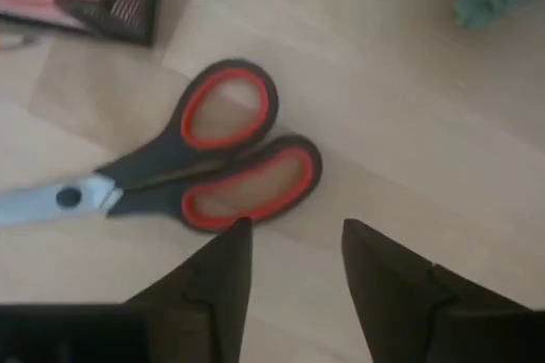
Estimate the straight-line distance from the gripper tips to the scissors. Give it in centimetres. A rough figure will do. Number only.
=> 10
